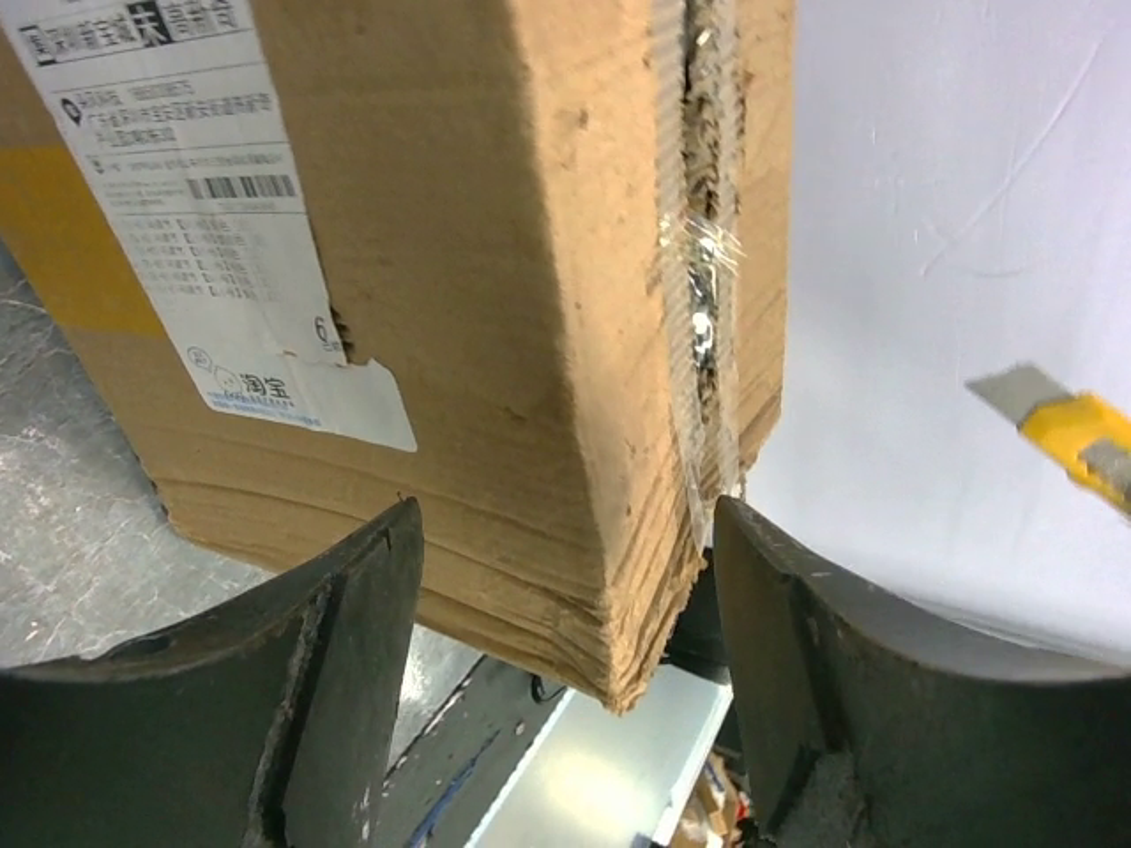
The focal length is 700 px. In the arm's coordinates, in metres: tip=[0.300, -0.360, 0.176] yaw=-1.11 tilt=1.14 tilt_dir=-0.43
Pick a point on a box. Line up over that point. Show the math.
Box: pixel (421, 301)
Going straight down, the gripper lands at: (535, 509)
Gap right in the image ≈ -0.019 m
Gap up in the image ≈ 0.046 m
Image right, in the arm's axes = (cos(yaw), sin(yaw)) = (cos(-1.11), sin(-1.11)) = (0.445, -0.896)
Image up, in the arm's axes = (-sin(yaw), cos(yaw)) = (0.896, 0.445)
Move = gap right * image right + gap up * image up = -0.019 * (0.445, -0.896) + 0.046 * (0.896, 0.445) = (0.033, 0.037) m
Goal = tip + move = (0.300, -0.360) + (0.033, 0.037) = (0.333, -0.323) m
Length of the move = sqrt(0.033^2 + 0.037^2) = 0.050 m
Lined up before moving (within 0.02 m)? 0.050 >= 0.02, so no
